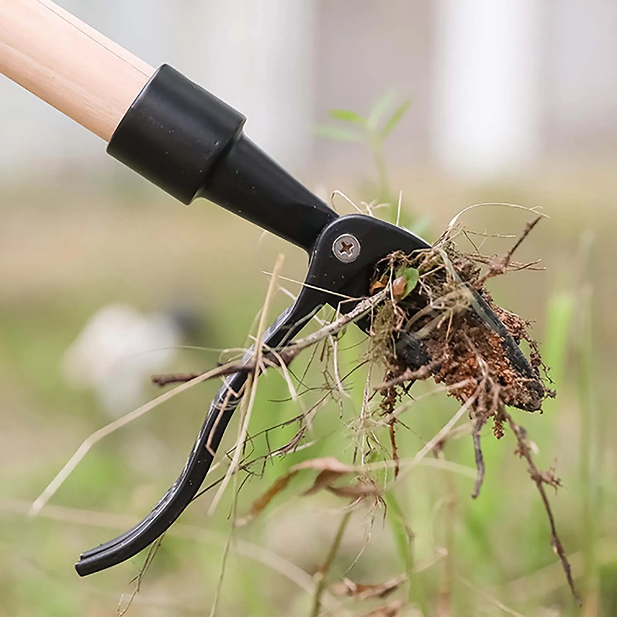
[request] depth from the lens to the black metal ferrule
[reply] ~0.343 meters
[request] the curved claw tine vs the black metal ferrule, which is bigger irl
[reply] The curved claw tine
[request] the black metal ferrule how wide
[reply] ~0.034 meters
